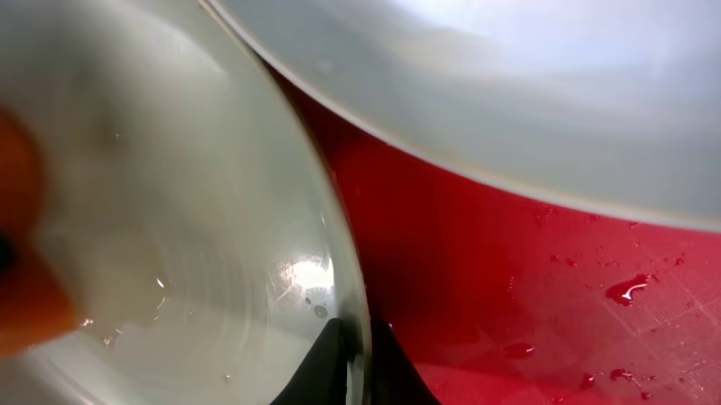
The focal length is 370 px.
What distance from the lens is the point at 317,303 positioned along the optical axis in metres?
0.093

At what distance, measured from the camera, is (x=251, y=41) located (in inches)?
3.06

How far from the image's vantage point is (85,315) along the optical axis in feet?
0.423

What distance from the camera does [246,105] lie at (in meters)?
0.086

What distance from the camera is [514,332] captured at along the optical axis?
0.087 meters

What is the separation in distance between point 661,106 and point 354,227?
0.064 m

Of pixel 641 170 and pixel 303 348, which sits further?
pixel 303 348

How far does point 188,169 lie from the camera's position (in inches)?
3.79

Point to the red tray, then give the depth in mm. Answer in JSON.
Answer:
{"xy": [625, 289], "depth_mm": 76}

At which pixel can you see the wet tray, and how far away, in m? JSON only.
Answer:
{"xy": [507, 280], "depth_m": 0.084}

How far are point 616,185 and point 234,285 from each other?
0.093 m

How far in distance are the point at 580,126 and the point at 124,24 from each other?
0.105 meters

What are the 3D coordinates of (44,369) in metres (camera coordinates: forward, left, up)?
(0.137, 0.119, -0.064)

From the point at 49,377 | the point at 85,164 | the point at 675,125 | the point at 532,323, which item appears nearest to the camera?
the point at 675,125

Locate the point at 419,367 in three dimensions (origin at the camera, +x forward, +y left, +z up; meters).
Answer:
(0.099, -0.017, -0.045)

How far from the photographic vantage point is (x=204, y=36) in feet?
0.275

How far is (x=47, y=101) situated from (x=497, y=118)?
12.4 centimetres

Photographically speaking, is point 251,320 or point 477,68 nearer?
point 477,68

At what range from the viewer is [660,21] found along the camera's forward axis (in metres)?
0.061
